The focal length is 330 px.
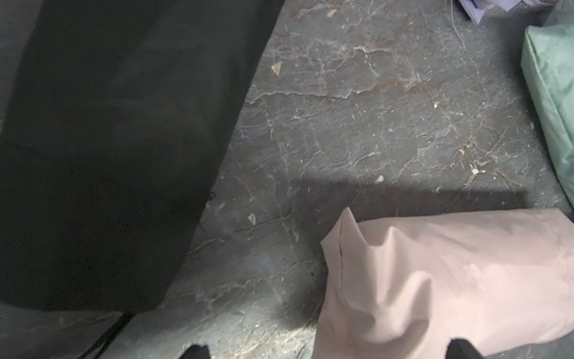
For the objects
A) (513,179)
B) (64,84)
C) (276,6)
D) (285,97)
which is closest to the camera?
(64,84)

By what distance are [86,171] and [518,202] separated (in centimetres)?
24.1

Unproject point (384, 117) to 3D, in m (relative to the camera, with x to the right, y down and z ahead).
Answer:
(0.055, -0.032, 0.178)

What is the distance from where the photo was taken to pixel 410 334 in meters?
0.120

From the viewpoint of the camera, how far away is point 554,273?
6.20 inches

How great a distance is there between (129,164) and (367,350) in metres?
0.105

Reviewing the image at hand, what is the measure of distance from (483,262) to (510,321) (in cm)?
3.2

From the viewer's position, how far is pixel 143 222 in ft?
0.363

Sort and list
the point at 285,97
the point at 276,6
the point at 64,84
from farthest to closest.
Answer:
the point at 285,97 → the point at 276,6 → the point at 64,84

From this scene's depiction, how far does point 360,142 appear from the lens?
0.173 metres

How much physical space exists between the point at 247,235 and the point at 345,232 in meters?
0.047

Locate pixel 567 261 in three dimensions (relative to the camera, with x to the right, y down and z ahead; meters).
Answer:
(0.154, 0.042, 0.165)

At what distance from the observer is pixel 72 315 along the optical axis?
134 mm

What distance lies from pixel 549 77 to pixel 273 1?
17.2 cm

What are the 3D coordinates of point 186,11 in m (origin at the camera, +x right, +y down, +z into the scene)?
(-0.032, -0.052, 0.113)

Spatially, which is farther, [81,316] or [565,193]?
[565,193]

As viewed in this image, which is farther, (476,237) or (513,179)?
(513,179)

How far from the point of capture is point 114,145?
0.106 meters

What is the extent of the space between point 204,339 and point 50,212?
79mm

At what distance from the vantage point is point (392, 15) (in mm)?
181

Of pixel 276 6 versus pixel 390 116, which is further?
pixel 390 116

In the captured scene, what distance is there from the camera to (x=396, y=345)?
0.121 meters

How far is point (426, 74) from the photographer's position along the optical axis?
18.7 centimetres
